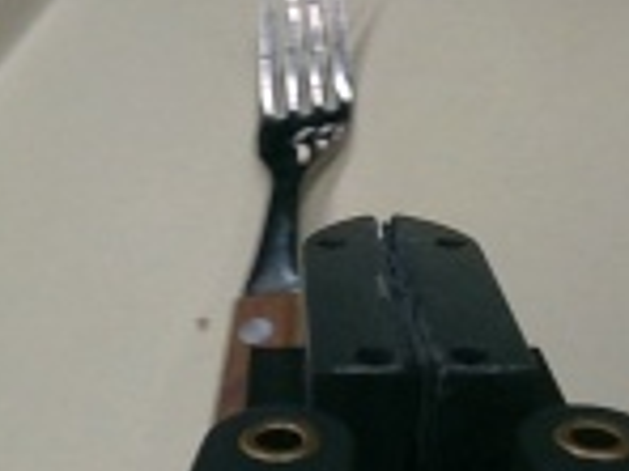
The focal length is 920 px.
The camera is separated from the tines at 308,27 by 25.3 centimetres.
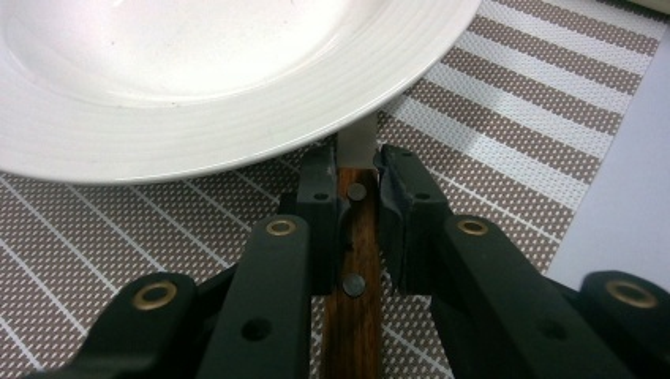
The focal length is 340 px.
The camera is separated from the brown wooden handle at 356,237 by 9.3 centimetres.
